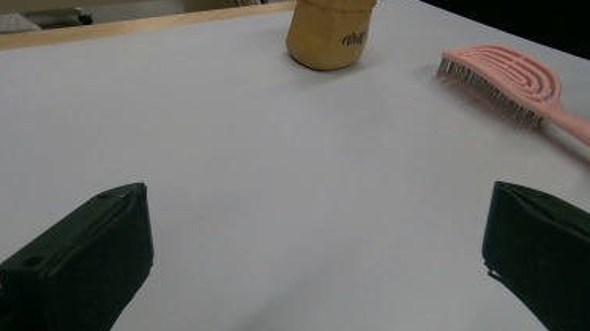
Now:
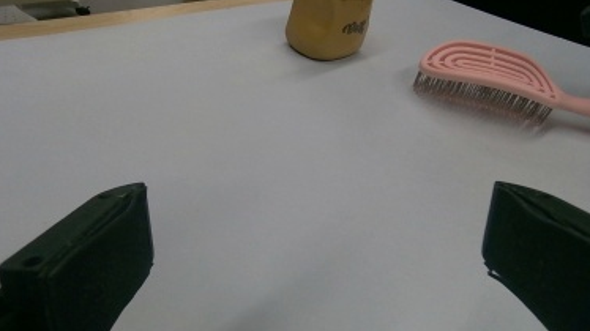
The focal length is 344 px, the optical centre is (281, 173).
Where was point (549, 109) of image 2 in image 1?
[541, 118]
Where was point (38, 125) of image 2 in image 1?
[43, 133]
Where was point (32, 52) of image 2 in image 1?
[37, 61]
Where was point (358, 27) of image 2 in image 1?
[358, 38]
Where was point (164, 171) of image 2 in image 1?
[167, 179]
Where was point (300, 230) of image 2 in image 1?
[300, 239]
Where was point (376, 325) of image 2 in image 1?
out of view
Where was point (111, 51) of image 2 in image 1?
[114, 60]
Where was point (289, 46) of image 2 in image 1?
[289, 56]
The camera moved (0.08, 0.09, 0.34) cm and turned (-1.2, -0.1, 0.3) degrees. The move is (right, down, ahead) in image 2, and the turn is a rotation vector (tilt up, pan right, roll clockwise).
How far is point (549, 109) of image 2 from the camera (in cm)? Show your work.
Match in image 1: (541, 118)
Lens distortion: small
Corrected for the turn = (541, 118) rotated by (1.2, 0.1, -0.3) degrees = (543, 109)
Shift in x = 543 - 549 = -6 px, too small to triangulate
Depth by eye: about 30.2 cm
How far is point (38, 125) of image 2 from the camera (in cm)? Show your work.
Match in image 1: (43, 133)
Lens distortion: small
Corrected for the turn = (43, 133) rotated by (1.2, 0.1, -0.3) degrees = (43, 127)
Shift in x = 43 - 38 = 5 px, too small to triangulate
Depth by eye: about 22.2 cm
